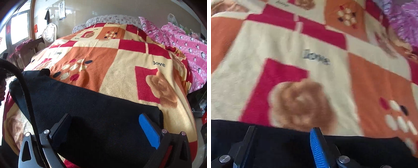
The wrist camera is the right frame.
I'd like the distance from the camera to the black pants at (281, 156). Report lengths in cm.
12.7 cm

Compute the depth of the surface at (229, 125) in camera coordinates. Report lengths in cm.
13.0 cm

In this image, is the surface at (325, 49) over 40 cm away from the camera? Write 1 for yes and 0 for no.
0

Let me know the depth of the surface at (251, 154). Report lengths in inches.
3.2 in

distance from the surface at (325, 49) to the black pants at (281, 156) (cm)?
26.2 cm

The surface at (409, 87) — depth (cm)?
39.8 cm

